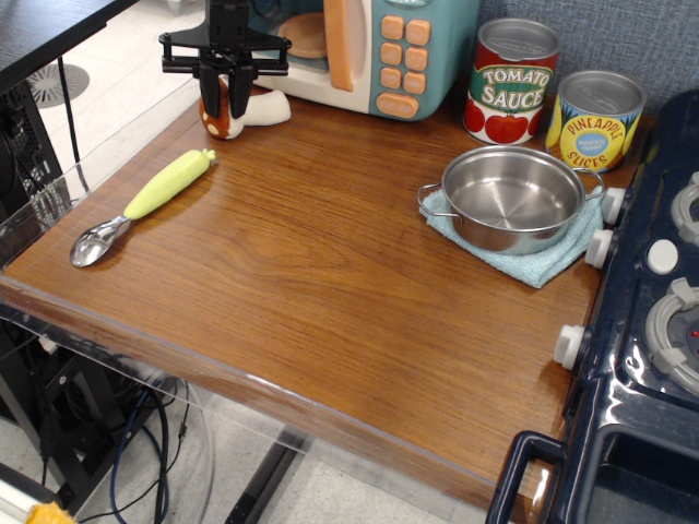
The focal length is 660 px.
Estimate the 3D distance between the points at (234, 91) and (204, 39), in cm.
5.5
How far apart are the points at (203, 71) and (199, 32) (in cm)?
3.1
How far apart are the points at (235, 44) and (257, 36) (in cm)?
2.8
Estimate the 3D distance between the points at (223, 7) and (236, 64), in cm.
5.5
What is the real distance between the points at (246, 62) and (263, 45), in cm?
2.0
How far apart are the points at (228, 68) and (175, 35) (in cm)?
4.8
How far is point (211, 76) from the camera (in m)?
0.531
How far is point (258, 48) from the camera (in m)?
0.526
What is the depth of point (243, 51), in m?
0.523
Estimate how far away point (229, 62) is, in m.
0.538
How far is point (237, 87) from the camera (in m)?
0.544
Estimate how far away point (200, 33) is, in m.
0.525
